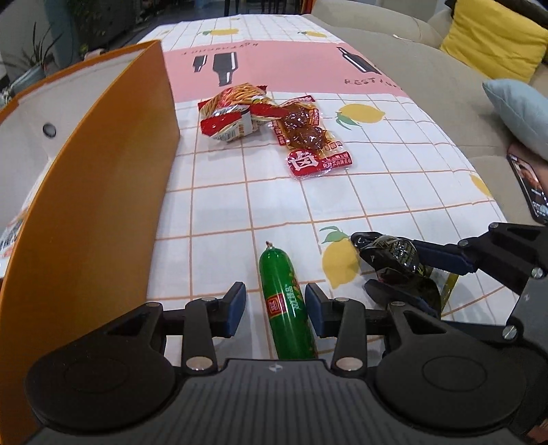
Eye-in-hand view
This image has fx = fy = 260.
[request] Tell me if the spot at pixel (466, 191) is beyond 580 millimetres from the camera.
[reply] No.
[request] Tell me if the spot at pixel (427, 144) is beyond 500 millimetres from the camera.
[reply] No.
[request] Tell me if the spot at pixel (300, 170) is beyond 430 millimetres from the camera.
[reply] No.
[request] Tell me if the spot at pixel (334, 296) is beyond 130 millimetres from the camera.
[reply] Yes.
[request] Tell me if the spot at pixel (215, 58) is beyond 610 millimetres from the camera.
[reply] No.
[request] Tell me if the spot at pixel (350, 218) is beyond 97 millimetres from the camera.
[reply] Yes.
